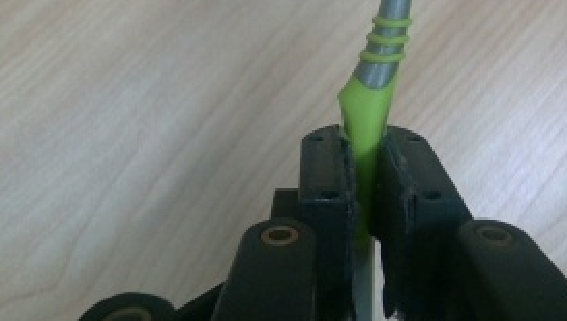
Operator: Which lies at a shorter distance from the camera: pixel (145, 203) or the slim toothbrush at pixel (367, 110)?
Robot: slim toothbrush at pixel (367, 110)
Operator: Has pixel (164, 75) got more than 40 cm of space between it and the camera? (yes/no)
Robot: No.
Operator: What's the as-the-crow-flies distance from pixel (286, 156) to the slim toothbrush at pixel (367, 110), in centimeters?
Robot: 8.3
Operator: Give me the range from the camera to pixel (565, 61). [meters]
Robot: 0.174
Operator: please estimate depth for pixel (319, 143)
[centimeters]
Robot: 9.9
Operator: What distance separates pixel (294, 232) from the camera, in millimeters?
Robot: 75
